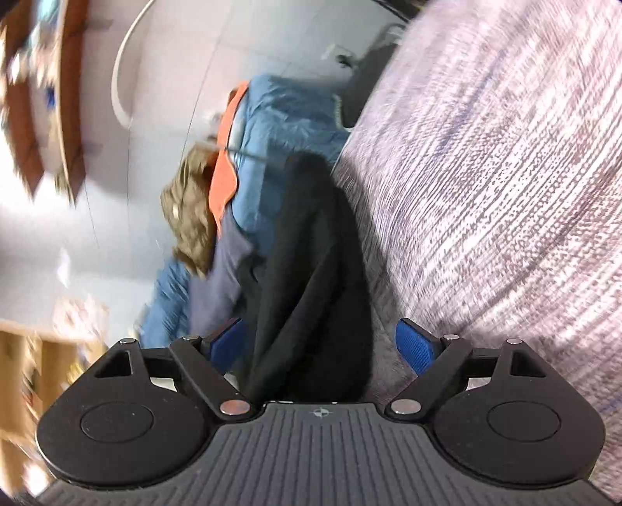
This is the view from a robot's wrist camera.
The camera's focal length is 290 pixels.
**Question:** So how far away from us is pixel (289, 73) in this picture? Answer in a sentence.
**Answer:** The camera is 41.4 inches from pixel (289, 73).

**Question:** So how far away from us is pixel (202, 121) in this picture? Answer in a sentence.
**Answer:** The camera is 46.4 inches from pixel (202, 121).

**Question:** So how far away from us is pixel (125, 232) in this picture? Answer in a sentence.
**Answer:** The camera is 68.8 inches from pixel (125, 232).

